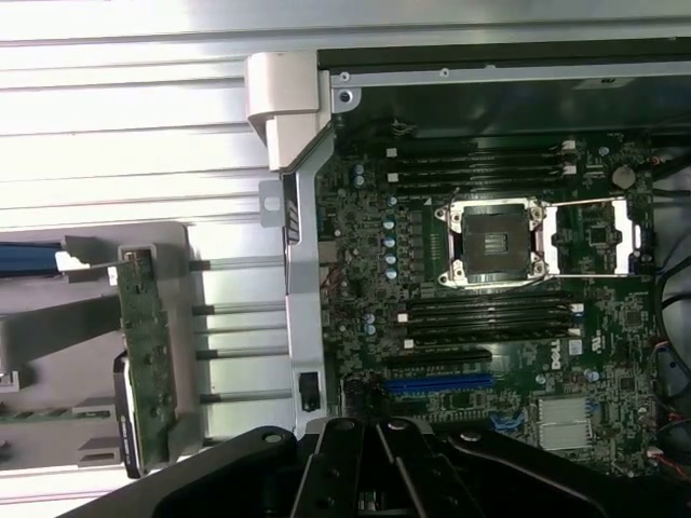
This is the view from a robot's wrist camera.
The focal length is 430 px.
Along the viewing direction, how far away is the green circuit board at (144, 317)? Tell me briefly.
Roughly 31.3 centimeters from the viewpoint.
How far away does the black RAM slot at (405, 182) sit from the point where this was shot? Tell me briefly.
About 35.5 centimeters.
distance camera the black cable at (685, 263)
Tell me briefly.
33.7 centimeters, roughly.
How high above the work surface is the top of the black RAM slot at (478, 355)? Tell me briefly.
It reaches 1.9 centimeters.
